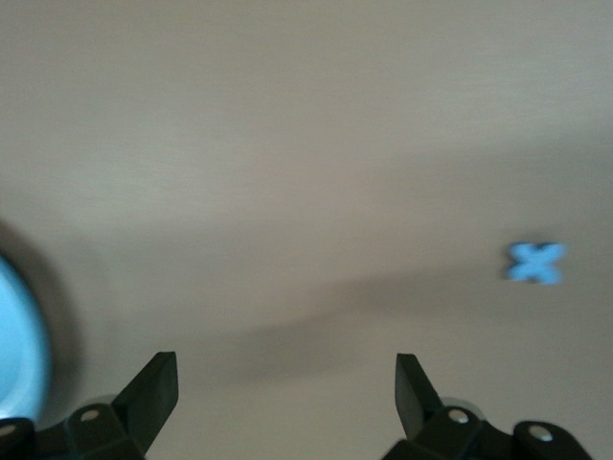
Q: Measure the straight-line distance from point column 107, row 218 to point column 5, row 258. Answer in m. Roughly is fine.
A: approx 0.09 m
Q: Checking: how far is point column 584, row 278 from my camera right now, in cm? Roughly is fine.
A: Roughly 22 cm from the viewpoint.
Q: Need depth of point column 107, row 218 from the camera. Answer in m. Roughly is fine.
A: Its depth is about 0.25 m.
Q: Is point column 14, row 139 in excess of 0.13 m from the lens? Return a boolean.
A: true
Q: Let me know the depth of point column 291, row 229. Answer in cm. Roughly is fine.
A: Depth: 23 cm.
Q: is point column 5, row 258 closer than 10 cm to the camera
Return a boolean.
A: false
